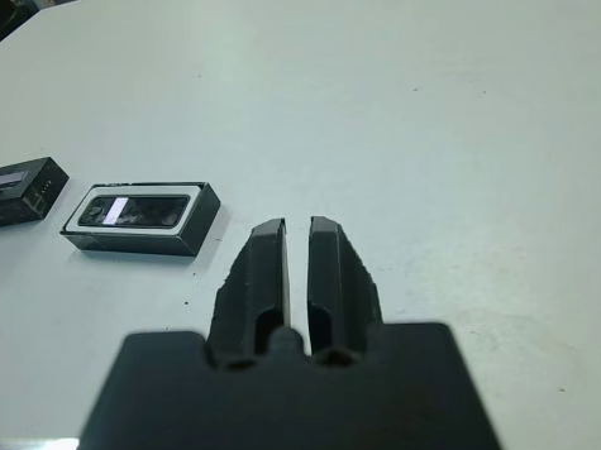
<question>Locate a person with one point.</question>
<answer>I can't answer that: there isn't a person in the photo.</answer>
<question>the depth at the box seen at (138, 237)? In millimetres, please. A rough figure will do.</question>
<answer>That's 247 millimetres.</answer>
